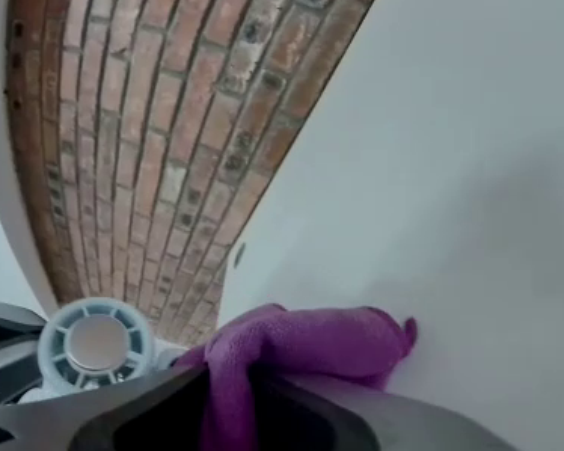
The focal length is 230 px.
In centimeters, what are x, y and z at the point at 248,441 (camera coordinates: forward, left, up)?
(7.8, 1.0, -9.9)

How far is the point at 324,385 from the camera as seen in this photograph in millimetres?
78

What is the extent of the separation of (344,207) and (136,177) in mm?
483

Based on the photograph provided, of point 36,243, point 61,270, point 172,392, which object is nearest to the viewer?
point 172,392

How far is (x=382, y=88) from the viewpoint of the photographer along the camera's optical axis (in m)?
0.237

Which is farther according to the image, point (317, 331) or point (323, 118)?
point (323, 118)

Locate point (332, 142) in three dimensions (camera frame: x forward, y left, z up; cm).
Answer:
(30.8, -7.0, 11.1)

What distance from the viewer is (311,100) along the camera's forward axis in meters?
0.412

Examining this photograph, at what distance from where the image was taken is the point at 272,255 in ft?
1.159

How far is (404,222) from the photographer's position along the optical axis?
0.528ft

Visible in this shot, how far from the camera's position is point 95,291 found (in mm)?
749

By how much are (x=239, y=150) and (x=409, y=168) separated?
359 millimetres

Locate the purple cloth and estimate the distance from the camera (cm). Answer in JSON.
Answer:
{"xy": [294, 349], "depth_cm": 9.3}

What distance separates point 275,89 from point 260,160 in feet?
0.469

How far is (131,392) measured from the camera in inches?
2.10

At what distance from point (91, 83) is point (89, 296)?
92.1cm

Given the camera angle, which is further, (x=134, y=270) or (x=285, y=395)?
(x=134, y=270)

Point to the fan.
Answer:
(98, 346)

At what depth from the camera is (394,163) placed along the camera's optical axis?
0.622 ft
